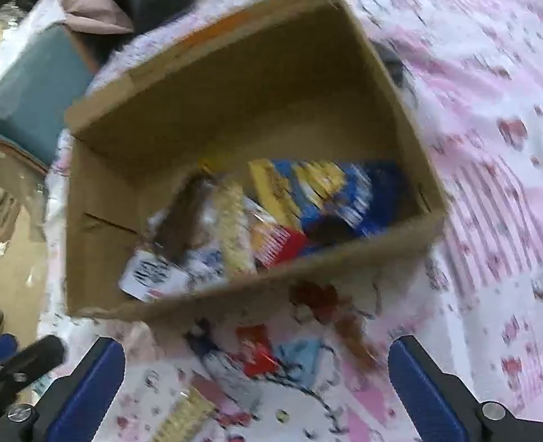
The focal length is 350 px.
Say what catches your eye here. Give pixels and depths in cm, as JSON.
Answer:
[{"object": "wafer bar", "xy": [176, 426], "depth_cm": 23.6}, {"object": "open cardboard box", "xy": [225, 107], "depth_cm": 31.8}, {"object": "red packet", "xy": [256, 349], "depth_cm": 26.0}]

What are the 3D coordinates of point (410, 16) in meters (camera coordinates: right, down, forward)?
(0.188, -0.276, 0.379)

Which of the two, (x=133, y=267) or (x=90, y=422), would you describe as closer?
(x=90, y=422)

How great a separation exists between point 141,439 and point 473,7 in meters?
0.630

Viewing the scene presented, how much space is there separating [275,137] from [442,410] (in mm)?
288

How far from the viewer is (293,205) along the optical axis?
0.272 metres

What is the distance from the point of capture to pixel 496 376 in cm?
17.1

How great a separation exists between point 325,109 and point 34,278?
1.577 meters

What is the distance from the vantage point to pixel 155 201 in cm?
36.0

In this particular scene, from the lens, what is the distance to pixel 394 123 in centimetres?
23.1

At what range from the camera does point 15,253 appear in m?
1.581

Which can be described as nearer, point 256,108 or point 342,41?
point 342,41

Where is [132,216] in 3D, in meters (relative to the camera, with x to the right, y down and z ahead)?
(-0.151, -0.006, 0.355)

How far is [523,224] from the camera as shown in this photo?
0.673ft

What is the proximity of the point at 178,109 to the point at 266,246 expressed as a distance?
15.8 cm

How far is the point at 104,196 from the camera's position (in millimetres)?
322

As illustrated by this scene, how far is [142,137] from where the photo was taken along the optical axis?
1.085 feet

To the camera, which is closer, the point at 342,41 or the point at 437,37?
the point at 342,41
